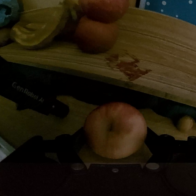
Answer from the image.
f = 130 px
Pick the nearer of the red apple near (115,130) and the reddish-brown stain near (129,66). the red apple
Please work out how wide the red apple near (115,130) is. The red apple near (115,130): about 5.6 cm.
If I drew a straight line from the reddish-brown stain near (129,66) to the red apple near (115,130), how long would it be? It's about 10.0 cm.
